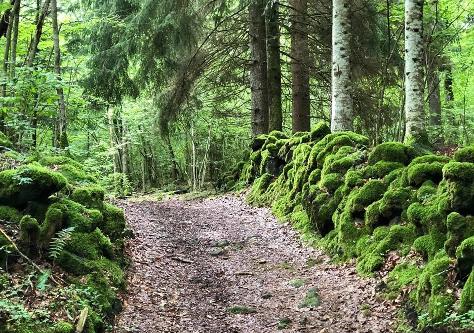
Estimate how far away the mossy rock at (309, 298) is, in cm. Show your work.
Edge pixels: (299, 304), (320, 304)
Real size ≈ 28.0 cm
Apparent size = 320 - 299 = 21 px
Focal length ≈ 370 px
Depth = focal length · real size / apparent size = 370 · 28.0 / 21 = 493.3 cm
